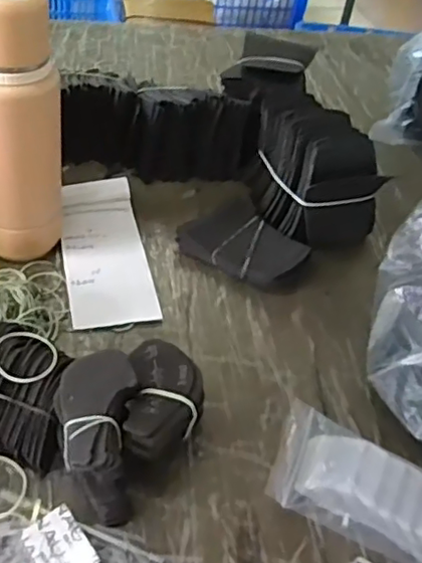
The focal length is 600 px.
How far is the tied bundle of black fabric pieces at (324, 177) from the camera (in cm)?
72.4
